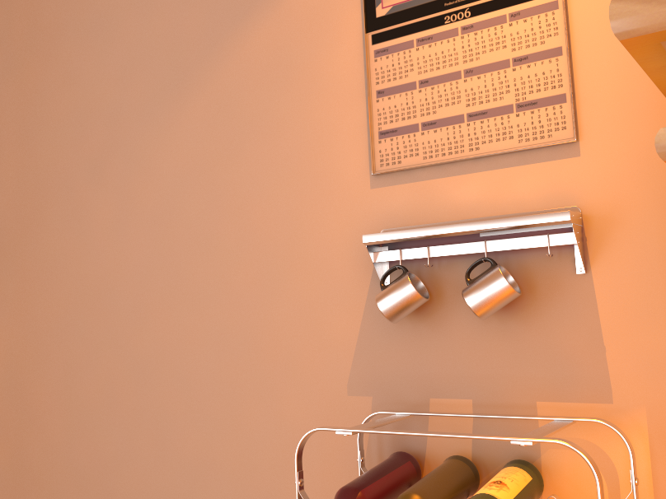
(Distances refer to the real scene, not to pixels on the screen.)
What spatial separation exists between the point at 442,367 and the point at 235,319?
0.53 m

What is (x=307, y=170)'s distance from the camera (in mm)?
1591

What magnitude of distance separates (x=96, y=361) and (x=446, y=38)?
4.02 ft

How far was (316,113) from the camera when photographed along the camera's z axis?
1.58 metres

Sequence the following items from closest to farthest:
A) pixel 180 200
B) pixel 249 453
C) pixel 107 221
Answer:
pixel 249 453 < pixel 180 200 < pixel 107 221

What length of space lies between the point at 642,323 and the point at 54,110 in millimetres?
1682

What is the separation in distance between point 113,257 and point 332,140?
28.9 inches

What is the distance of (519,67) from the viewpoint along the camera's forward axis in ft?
4.35

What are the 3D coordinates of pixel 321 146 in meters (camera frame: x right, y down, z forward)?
(-0.02, -0.22, 1.57)

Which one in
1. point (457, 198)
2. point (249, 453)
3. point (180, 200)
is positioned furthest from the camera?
point (180, 200)

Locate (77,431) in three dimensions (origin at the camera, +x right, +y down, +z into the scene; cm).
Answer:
(-68, 48, 198)

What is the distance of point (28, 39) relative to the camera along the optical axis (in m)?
2.21

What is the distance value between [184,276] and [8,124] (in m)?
0.89

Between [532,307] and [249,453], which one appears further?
[249,453]

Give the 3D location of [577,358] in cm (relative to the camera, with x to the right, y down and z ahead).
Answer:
(42, 19, 125)

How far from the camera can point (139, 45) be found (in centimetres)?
192

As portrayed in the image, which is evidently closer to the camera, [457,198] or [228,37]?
[457,198]

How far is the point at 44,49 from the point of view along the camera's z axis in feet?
7.08

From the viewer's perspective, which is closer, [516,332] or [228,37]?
[516,332]

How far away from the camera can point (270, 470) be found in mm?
1607

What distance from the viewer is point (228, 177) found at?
1.72 metres

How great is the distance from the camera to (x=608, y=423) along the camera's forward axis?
115 cm

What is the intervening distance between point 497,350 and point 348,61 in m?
0.68
